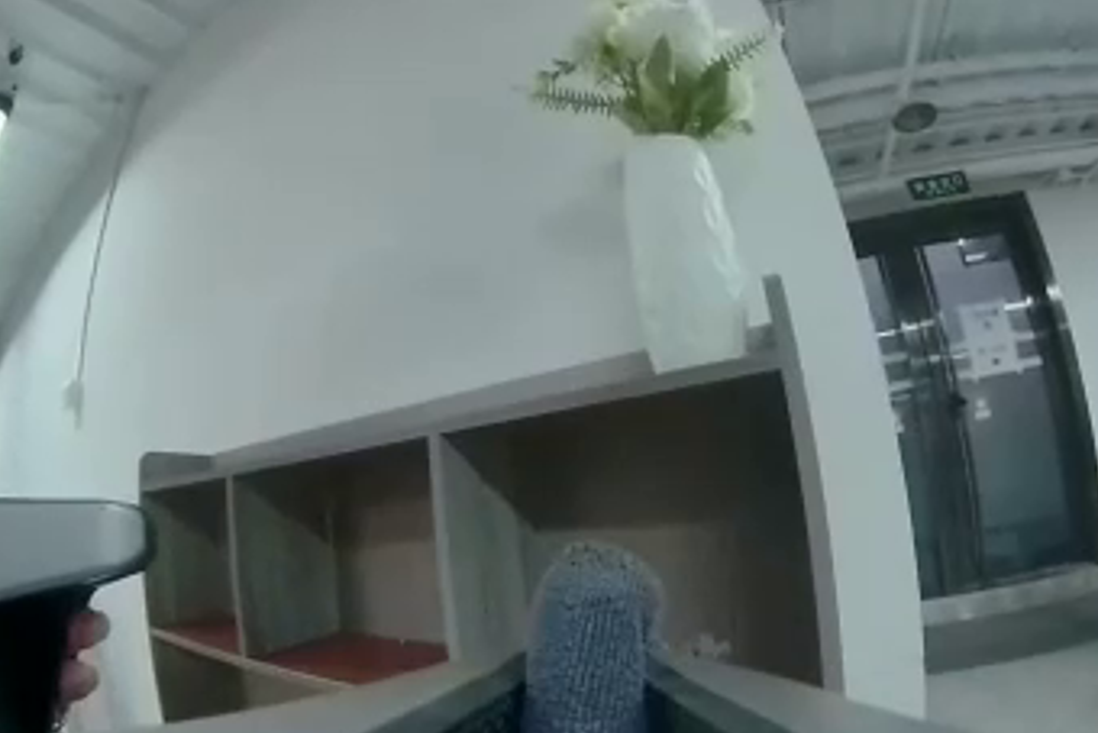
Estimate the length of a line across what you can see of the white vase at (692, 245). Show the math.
Actual size ~ 6.8 cm
Edges: (631, 256), (733, 239)
Size in pixels = sqrt((733 - 631)**2 + (256 - 239)**2) = 103 px
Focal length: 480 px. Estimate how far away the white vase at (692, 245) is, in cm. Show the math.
Distance = focal length * actual size / size in pixels = 480 * 6.8 / 103 = 31.7 cm
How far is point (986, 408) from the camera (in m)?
2.385
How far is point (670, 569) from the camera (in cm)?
40.3
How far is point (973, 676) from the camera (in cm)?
194.1
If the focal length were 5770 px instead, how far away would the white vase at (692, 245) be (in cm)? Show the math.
Distance = focal length * actual size / size in pixels = 5770 * 6.8 / 103 = 380.9 cm
